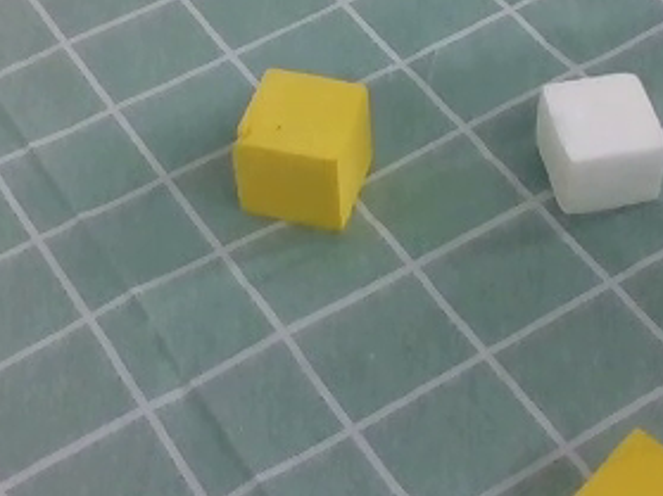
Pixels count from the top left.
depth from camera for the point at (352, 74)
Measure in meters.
0.535
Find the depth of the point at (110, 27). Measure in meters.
0.561
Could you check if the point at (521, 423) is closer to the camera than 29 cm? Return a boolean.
False
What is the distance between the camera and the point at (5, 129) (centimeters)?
52.9
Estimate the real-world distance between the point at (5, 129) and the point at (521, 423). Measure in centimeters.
22.3
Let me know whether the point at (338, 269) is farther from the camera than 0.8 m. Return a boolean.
False
